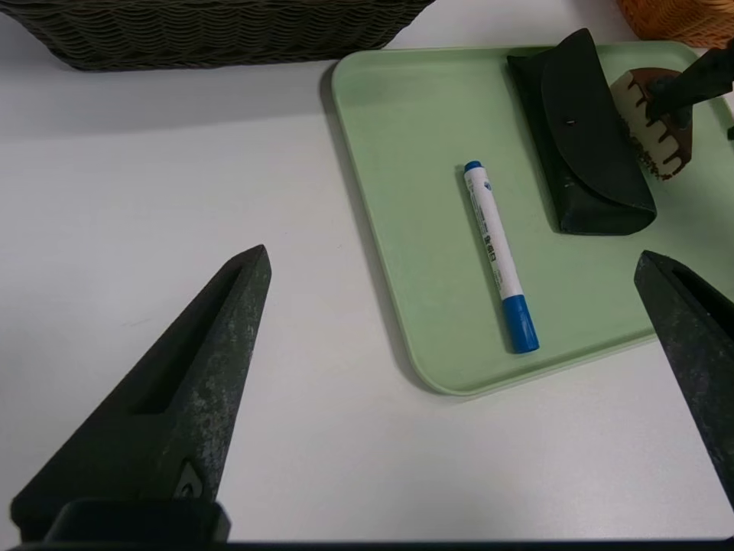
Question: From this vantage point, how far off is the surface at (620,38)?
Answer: I'd say 18.4 in.

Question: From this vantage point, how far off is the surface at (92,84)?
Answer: I'd say 13.7 in.

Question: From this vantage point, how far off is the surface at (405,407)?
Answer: I'd say 12.0 in.

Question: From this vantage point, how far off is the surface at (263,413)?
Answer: I'd say 11.5 in.

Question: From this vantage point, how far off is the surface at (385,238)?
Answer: I'd say 13.5 in.

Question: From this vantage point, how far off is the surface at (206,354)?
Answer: I'd say 3.4 in.

